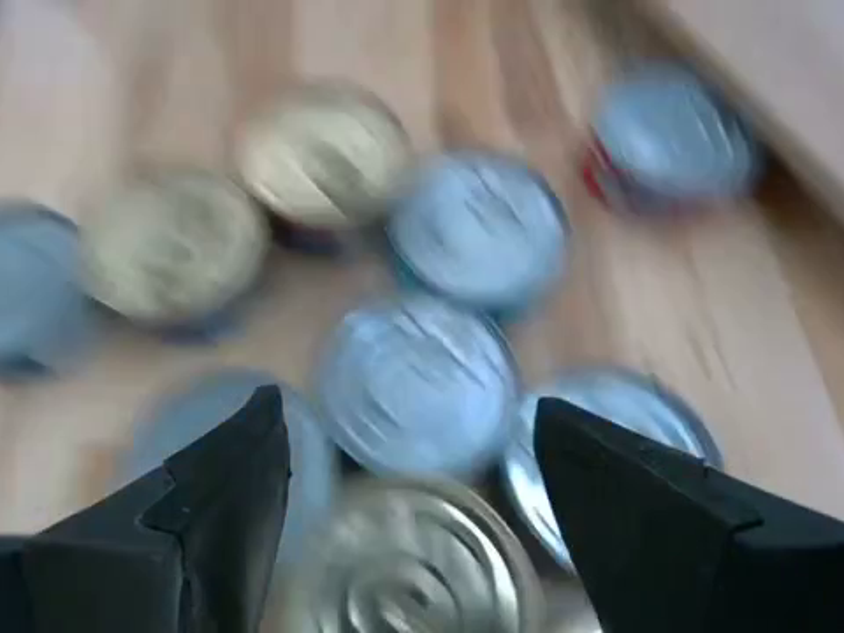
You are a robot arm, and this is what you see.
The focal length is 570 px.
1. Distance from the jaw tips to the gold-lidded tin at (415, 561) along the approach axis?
Approx. 0.063 m
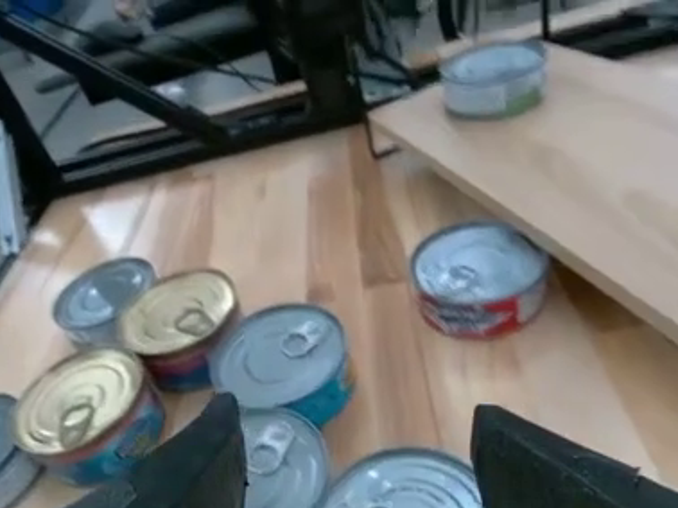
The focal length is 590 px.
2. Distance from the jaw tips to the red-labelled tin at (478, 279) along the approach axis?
Approx. 0.255 m
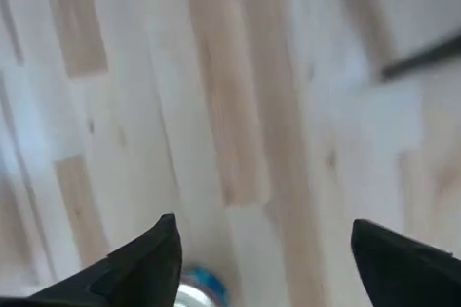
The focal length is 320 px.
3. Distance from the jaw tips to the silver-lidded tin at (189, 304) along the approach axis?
Approx. 0.129 m
